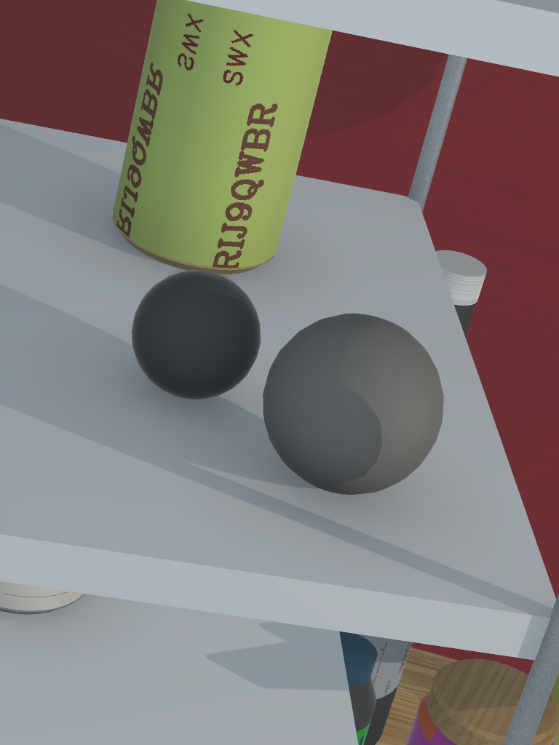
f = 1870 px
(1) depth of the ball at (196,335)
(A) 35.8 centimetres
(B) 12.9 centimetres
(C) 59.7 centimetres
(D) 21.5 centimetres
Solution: (C) 59.7 centimetres
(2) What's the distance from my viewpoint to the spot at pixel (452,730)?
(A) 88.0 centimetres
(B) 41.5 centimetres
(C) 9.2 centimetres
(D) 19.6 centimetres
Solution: (A) 88.0 centimetres
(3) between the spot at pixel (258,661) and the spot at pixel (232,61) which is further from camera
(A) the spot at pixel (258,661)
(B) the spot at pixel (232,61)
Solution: (A) the spot at pixel (258,661)
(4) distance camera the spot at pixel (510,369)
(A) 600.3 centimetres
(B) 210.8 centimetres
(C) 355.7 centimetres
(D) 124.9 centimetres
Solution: (D) 124.9 centimetres
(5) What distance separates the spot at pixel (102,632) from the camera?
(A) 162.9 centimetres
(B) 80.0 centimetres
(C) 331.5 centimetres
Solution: (B) 80.0 centimetres
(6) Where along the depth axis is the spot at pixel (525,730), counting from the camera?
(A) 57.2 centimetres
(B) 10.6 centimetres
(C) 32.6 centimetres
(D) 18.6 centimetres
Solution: (A) 57.2 centimetres
